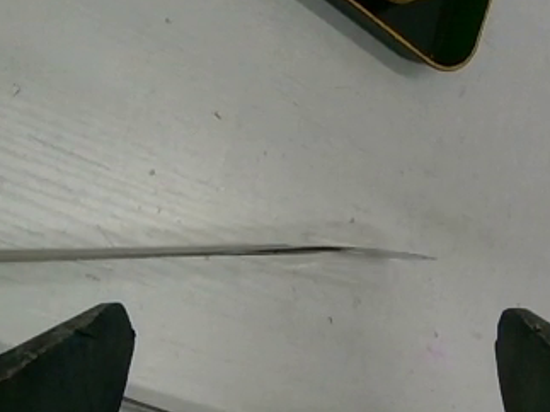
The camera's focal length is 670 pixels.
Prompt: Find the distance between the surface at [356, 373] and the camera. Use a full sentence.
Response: The scene depth at the surface at [356, 373] is 36.4 centimeters.

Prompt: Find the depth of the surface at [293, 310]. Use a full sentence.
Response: The surface at [293, 310] sits 34.4 centimeters from the camera.

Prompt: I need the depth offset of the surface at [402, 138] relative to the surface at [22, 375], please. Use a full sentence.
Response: From the camera, the surface at [402, 138] is more distant than the surface at [22, 375] by 28.2 centimeters.

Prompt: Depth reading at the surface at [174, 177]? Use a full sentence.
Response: The camera is separated from the surface at [174, 177] by 31.3 centimeters.

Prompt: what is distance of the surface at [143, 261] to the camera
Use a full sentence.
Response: The estimated depth of the surface at [143, 261] from the camera is 30.4 centimeters.

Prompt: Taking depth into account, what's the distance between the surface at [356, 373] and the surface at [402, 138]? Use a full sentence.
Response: In the real scene, the surface at [356, 373] and the surface at [402, 138] are separated by 13.7 centimeters, point to point.

